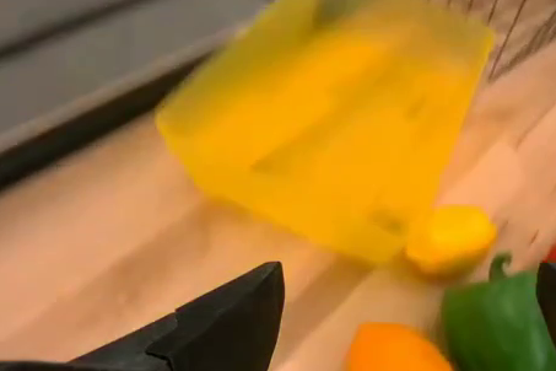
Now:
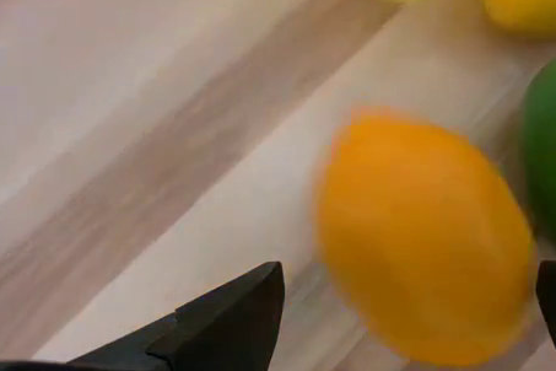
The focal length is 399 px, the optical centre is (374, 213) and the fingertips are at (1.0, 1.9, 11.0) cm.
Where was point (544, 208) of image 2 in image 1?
[457, 356]
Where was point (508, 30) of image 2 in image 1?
[429, 275]
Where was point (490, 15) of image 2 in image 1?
[420, 270]
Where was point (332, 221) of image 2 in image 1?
out of view
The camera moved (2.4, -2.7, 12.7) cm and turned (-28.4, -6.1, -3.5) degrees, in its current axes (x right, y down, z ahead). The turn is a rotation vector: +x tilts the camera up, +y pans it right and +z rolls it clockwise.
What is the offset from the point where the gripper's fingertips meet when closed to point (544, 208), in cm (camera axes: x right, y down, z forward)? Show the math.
Match in image 1: (457, 356)
Lens distortion: small
Without the rotation = (457, 356) rotated by (28.4, 6.1, 3.5) degrees = (495, 159)
Shift in x = 495 − 544 = -49 px
Pixels from centre = 495 − 374 = 121 px
Depth = (focal length × move right − pixels from centre × move ahead) ÷ shift = (399 × 2.4 − 121 × 12.7) ÷ (-49) = (957.6 − 1536.7) ÷ (-49) = -579.1 ÷ (-49) = 11.8 cm
Right of the camera = (x − centre x) × depth ÷ focal length = (544 − 374) × 11.8 ÷ 399 = 5.0 cm
Down from the camera = (y − centre y) × depth ÷ focal length = (208 − 213) × 11.8 ÷ 399 = -0.1 cm
From the fingertips = (right, down, depth) − fingertips = (5.0, -0.1, 11.8) − (1.0, 1.9, 11.0) = (4.0, -2.0, 0.8) cm
Between the fingers? no
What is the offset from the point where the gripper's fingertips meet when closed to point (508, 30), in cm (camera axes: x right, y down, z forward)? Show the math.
Match in image 1: (429, 275)
Lens distortion: small
Without the rotation = (429, 275) rotated by (28.4, 6.1, 3.5) degrees = (480, 75)
Shift in y = 75 − 30 = 45 px
Pixels from centre = 75 − 213 = -138 px
Depth = (focal length × move down − pixels from centre × move ahead) ÷ shift = (399 × (-2.7) − (-138) × 12.7) ÷ 45 = (-1077.3 − (-1752.6)) ÷ 45 = 675.3 ÷ 45 = 15.0 cm
Right of the camera = (x − centre x) × depth ÷ focal length = (508 − 374) × 15.0 ÷ 399 = 5.0 cm
Down from the camera = (y − centre y) × depth ÷ focal length = (30 − 213) × 15.0 ÷ 399 = -6.9 cm
From the fingertips = (right, down, depth) − fingertips = (5.0, -6.9, 15.0) − (1.0, 1.9, 11.0) = (4.0, -8.8, 4.0) cm
Between the fingers? no
